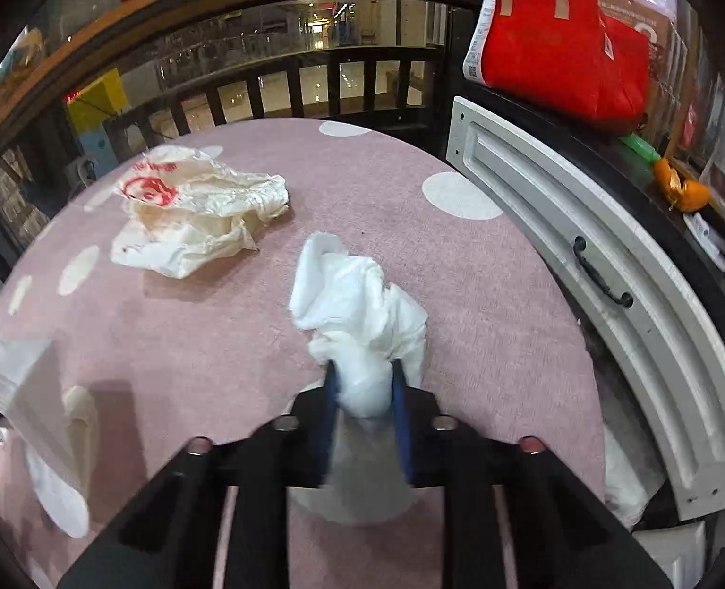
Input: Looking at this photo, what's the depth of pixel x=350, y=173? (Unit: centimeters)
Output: 23.8
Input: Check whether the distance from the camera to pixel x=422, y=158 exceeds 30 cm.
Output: nope
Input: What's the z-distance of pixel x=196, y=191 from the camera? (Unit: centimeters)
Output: 15.8
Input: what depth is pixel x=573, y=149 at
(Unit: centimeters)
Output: 25.9
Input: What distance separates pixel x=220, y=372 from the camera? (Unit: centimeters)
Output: 13.0
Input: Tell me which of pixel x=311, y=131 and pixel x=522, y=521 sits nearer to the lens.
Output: pixel x=522, y=521
